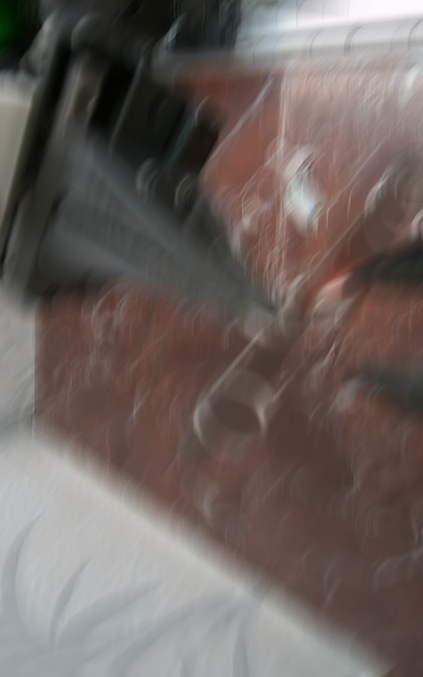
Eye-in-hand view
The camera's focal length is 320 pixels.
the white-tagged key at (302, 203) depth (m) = 0.368
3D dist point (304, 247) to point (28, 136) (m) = 0.317
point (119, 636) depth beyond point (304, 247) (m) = 0.098
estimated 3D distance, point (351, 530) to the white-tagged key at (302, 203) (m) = 0.415
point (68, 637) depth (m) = 0.465
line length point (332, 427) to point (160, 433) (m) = 0.272
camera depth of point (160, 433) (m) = 0.566
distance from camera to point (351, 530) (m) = 0.448
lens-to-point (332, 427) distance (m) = 0.423
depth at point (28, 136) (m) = 0.111
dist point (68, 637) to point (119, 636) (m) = 0.069
